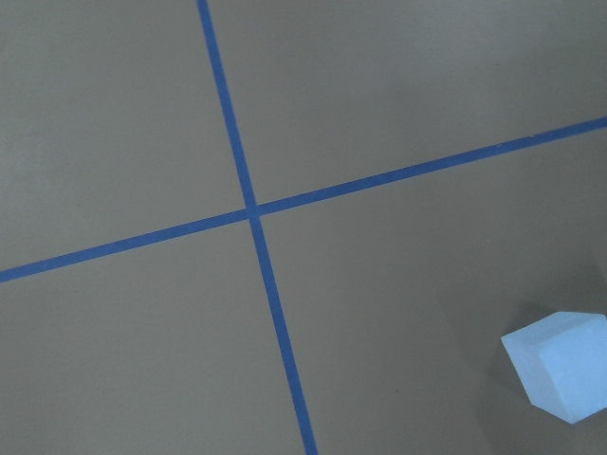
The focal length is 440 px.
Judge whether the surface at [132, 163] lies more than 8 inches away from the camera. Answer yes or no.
Yes.

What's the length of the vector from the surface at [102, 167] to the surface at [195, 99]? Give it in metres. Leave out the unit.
0.105

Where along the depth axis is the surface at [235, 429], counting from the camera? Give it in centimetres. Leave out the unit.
37.2

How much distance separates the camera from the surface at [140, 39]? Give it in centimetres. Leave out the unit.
41.8

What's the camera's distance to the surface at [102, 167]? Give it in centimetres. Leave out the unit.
40.1

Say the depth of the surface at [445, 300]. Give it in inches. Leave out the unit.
15.3

